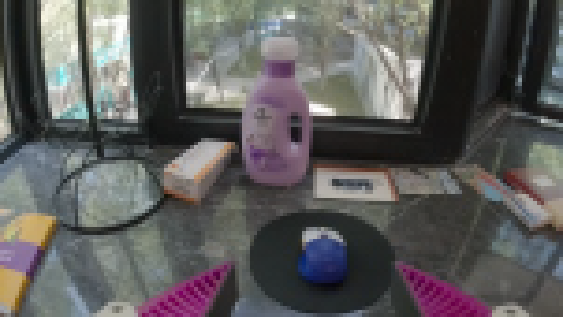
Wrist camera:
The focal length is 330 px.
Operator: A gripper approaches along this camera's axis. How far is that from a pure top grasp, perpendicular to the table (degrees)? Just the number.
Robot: 61
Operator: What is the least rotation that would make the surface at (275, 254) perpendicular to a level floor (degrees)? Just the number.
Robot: 89
